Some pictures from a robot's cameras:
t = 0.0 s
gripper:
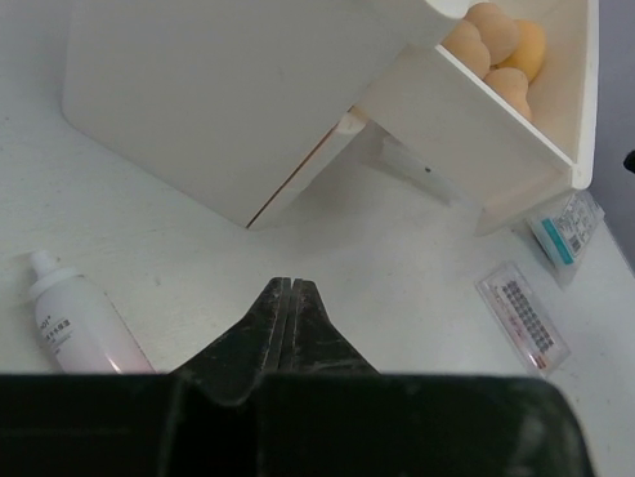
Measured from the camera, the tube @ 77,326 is 302 mm away.
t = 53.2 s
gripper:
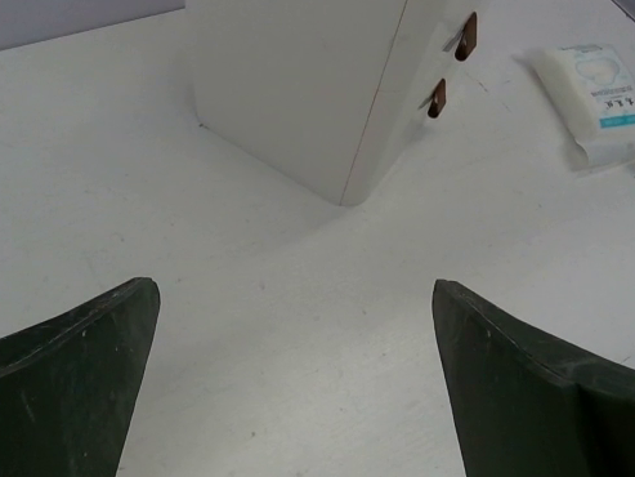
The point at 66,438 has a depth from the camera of 96 mm.
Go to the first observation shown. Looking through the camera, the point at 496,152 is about 302 mm away.
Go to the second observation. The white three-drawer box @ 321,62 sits 346 mm from the camera.
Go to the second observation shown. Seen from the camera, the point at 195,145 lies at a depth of 488 mm.
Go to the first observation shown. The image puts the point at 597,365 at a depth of 575 mm.
